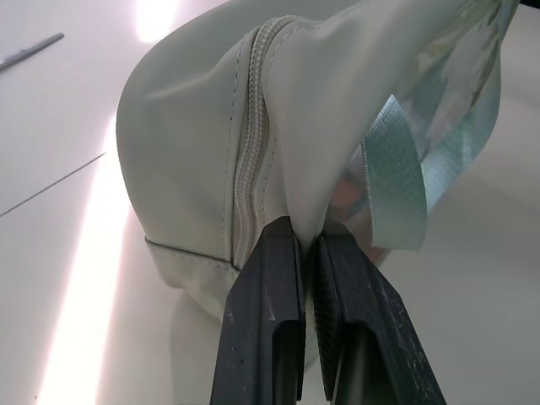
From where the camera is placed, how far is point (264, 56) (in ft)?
0.293

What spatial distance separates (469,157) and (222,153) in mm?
160

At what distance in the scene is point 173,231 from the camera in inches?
5.35

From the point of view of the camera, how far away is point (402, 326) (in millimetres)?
62

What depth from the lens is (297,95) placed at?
0.084 metres

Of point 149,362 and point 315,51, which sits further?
point 149,362

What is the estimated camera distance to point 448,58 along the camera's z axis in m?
0.129

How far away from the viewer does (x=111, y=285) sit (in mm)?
210

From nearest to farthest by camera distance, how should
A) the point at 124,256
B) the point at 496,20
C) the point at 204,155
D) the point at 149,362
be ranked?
the point at 204,155
the point at 496,20
the point at 149,362
the point at 124,256

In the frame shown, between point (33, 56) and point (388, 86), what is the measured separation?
44.7 centimetres

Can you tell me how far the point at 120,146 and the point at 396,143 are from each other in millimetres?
94

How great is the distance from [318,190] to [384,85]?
28 mm

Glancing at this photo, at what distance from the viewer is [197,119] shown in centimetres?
10.5

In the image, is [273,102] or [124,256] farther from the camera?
[124,256]

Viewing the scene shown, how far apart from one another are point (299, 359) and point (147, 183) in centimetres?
8.7

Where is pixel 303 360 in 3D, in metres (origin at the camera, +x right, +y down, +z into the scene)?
(0.007, 0.032, 0.067)

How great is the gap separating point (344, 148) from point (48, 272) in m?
0.220

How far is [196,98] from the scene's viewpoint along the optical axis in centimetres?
10.2

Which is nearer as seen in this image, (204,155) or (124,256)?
(204,155)

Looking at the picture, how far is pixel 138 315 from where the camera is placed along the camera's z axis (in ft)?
0.651

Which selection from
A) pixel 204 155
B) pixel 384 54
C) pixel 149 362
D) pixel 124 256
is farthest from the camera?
pixel 124 256

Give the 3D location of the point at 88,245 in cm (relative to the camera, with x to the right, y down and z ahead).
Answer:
(-12.7, 2.9, 22.8)

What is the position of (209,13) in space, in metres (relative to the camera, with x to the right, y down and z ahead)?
(-0.022, -0.068, 0.117)
